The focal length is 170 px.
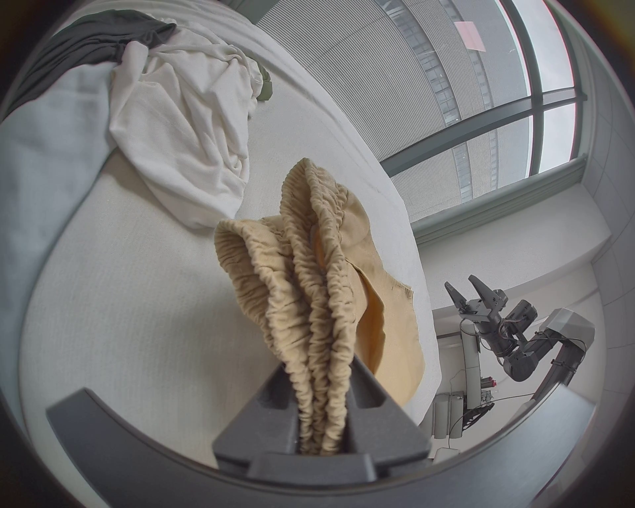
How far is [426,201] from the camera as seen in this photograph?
1.467 meters

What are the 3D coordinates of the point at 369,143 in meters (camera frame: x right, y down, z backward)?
(0.401, -0.850, -1.137)

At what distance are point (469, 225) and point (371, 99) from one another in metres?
1.572

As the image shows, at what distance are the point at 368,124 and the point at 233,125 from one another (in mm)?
1293

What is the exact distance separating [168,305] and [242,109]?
7.25 inches

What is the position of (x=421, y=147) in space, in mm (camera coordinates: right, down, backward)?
(804, -821, -1059)

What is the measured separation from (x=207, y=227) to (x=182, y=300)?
53mm

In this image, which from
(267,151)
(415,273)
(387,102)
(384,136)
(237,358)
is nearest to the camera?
(237,358)

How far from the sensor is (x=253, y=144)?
0.171m

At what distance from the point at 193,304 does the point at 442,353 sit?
2.723m

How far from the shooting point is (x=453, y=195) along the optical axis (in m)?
1.361

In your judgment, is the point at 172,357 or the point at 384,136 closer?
the point at 172,357

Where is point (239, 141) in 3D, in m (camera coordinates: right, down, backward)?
(-0.067, -0.098, -0.124)

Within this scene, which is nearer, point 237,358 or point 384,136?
point 237,358

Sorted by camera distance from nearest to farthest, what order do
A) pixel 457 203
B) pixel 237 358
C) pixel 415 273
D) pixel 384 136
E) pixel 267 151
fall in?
pixel 237 358, pixel 267 151, pixel 415 273, pixel 384 136, pixel 457 203

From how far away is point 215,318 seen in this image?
0.322 feet

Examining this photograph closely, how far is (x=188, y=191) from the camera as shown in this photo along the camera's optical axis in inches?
3.58

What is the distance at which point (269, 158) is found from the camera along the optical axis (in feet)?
0.612

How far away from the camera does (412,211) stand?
1.597 m

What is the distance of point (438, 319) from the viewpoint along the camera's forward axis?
195.0cm

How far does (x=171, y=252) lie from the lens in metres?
0.088

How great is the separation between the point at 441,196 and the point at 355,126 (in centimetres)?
105.7
